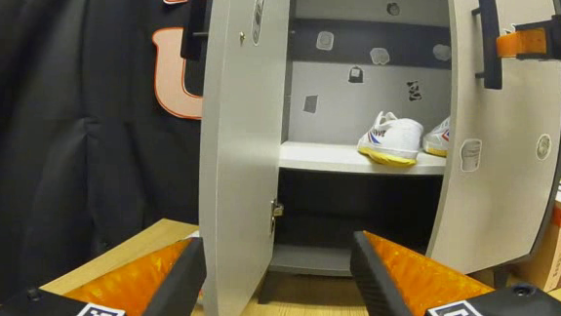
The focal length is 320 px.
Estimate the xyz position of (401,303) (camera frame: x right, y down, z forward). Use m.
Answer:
(0.041, 0.060, 0.093)

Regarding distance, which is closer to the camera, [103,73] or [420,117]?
[420,117]

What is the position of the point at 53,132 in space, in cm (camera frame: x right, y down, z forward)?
(-65.6, -4.8, 72.9)

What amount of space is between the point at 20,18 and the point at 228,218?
32.01 inches

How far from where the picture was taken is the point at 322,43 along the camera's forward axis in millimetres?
700

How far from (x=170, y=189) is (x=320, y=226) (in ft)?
1.989

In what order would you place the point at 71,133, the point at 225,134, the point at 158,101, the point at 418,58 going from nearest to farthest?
the point at 225,134 → the point at 418,58 → the point at 71,133 → the point at 158,101

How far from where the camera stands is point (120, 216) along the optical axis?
38.98 inches

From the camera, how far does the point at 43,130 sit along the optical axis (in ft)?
2.271

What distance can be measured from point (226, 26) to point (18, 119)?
75.8 centimetres

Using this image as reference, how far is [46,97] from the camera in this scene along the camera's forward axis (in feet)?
2.262

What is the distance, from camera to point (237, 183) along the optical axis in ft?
0.921

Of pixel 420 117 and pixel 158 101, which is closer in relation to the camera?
pixel 420 117

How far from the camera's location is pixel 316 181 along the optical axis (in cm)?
73.6

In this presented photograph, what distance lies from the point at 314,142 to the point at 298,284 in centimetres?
38.3

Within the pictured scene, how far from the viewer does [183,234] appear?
3.051ft

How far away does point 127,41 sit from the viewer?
0.888m
